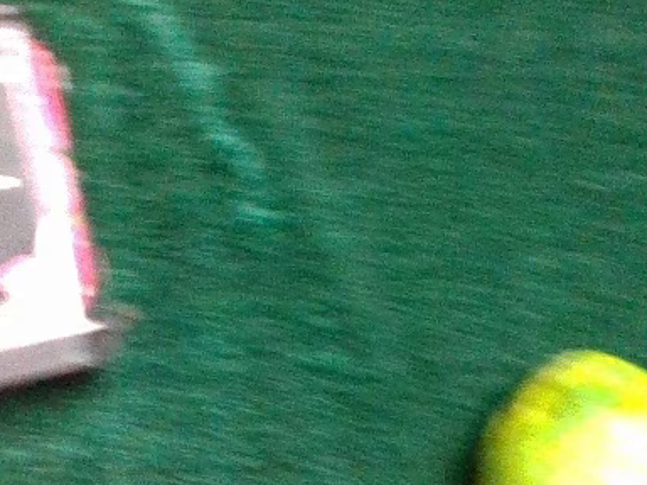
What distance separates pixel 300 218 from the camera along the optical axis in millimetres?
263

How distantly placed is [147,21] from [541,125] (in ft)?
0.348

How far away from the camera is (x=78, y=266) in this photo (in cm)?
22.1

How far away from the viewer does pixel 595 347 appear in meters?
0.279

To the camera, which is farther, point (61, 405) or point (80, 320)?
point (61, 405)

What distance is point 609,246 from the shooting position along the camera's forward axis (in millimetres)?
278

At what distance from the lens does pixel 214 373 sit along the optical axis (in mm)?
262

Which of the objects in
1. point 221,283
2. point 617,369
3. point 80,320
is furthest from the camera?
point 221,283

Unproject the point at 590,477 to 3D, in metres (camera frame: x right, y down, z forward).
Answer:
(0.059, 0.052, 0.224)

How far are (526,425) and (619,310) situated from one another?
2.30 inches

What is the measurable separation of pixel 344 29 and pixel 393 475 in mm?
118

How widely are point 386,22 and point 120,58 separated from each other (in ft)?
0.224

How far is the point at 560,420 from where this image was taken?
0.763 feet

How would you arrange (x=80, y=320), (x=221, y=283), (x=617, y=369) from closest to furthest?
(x=80, y=320)
(x=617, y=369)
(x=221, y=283)

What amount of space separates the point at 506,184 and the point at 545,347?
1.80 inches

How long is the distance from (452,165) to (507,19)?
0.134 feet

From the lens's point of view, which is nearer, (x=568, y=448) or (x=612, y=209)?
(x=568, y=448)

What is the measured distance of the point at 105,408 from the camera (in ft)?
0.846

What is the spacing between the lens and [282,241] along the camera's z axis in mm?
263

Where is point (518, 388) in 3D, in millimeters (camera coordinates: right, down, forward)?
(53, 40, 275)

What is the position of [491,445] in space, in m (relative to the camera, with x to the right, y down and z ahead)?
(0.042, 0.050, 0.250)

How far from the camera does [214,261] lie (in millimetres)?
260

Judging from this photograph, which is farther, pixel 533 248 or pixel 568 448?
pixel 533 248
